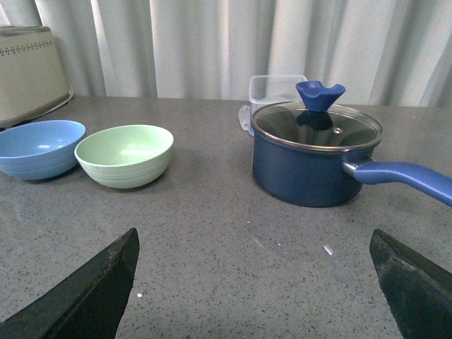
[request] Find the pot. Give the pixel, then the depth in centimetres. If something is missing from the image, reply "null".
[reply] (x=311, y=165), 32.7 cm
